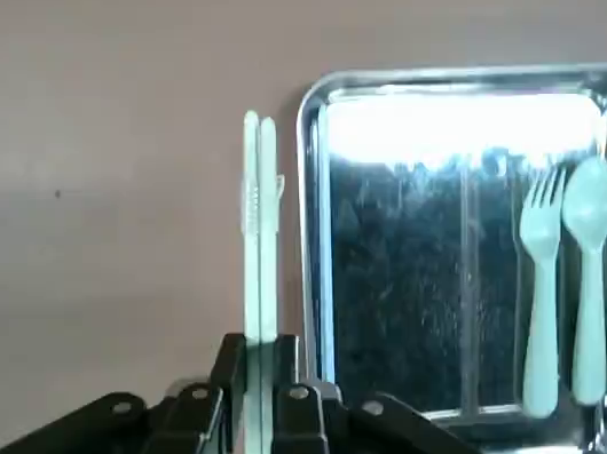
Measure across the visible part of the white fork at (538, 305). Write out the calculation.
True size: about 15.5 cm
Edges: (535, 416), (543, 174)
Size in the image = sqrt((543 - 535)^2 + (416 - 174)^2) = 242 px
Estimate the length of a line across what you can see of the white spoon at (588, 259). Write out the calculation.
True size: about 15.5 cm
Edges: (588, 159), (588, 404)
Size in the image = 404 - 159 = 245 px
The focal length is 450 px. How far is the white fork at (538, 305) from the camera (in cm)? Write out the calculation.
Depth = focal length * true size / size in the image = 450 * 15.5 / 242 = 28.8 cm
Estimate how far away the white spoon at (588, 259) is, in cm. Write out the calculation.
Depth = focal length * true size / size in the image = 450 * 15.5 / 245 = 28.5 cm
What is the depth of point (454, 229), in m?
0.27
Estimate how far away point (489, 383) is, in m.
0.28
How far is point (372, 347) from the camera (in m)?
0.27
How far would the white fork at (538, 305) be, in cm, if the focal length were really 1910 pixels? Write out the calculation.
Depth = focal length * true size / size in the image = 1910 * 15.5 / 242 = 122.3 cm
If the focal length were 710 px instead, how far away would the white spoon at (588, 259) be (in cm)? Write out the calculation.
Depth = focal length * true size / size in the image = 710 * 15.5 / 245 = 44.9 cm
